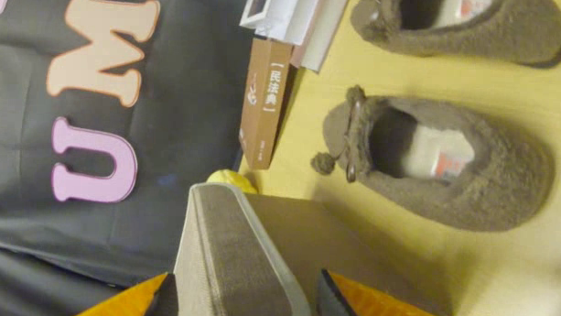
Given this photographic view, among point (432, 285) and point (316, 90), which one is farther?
point (316, 90)

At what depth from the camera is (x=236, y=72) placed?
34.88 inches

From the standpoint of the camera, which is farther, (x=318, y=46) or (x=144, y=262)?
(x=144, y=262)

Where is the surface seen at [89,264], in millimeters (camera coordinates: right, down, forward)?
(-682, 445, 862)

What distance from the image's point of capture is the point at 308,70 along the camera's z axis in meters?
0.51

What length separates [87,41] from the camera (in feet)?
2.31

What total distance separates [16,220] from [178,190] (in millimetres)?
668

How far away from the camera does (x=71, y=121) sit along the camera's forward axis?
2.502ft

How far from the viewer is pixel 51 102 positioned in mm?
721

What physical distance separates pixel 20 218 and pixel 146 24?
903 millimetres

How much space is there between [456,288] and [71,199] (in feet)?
3.46

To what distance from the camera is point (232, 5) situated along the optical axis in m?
0.81

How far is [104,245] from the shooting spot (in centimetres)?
90.1

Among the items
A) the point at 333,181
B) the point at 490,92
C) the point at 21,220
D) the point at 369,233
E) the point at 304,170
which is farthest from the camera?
the point at 21,220

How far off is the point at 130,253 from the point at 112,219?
167 mm

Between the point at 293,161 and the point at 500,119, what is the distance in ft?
1.17

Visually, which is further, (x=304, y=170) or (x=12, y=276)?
(x=12, y=276)

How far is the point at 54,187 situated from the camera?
0.79 metres

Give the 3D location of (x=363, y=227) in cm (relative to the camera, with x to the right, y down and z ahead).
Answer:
(9.4, 8.8, 31.7)

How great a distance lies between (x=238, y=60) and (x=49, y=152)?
701mm

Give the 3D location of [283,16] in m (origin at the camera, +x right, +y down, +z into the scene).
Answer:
(0.010, -0.278, 0.465)

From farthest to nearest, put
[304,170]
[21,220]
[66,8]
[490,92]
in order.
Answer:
[21,220] → [66,8] → [304,170] → [490,92]

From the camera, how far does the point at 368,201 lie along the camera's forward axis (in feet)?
1.06
